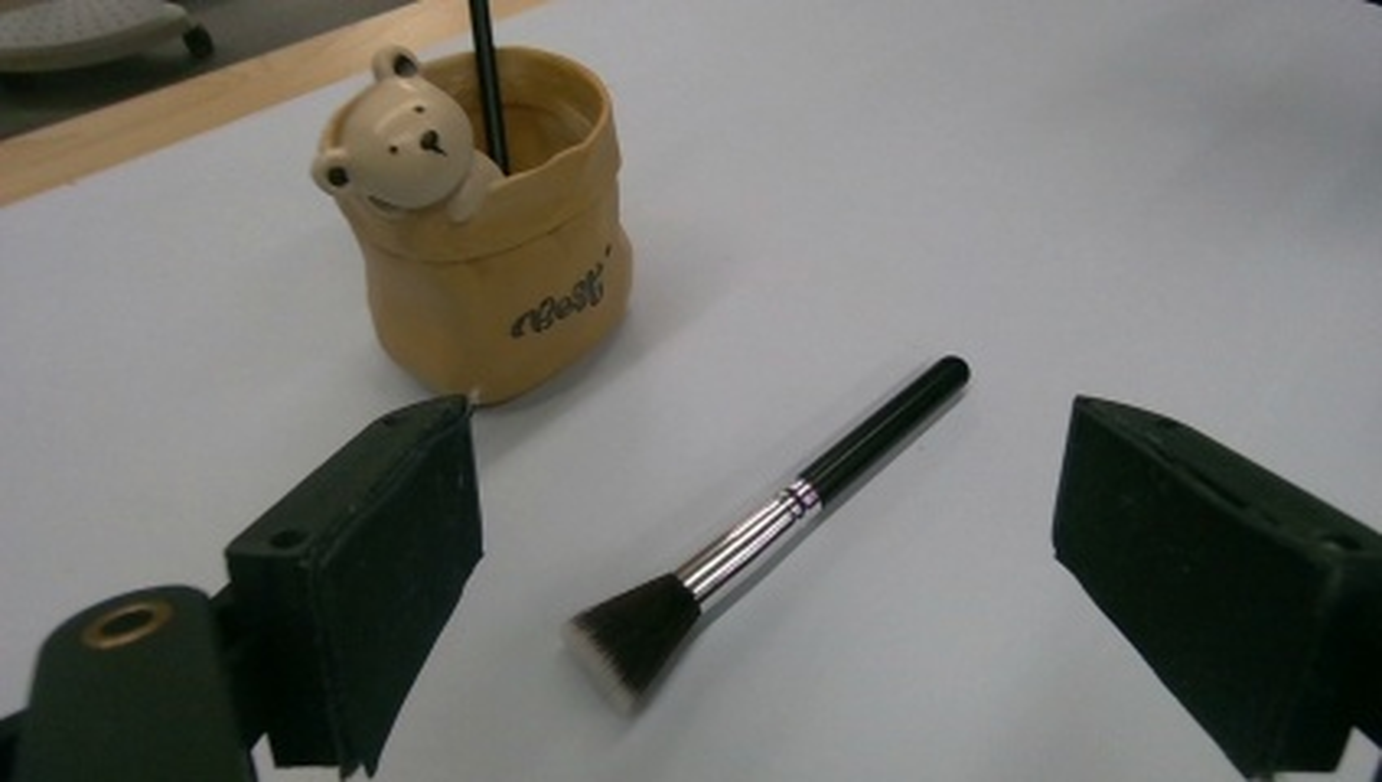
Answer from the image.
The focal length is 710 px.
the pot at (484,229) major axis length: 10 centimeters
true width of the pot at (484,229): 7 centimeters
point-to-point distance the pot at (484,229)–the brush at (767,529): 11 centimeters
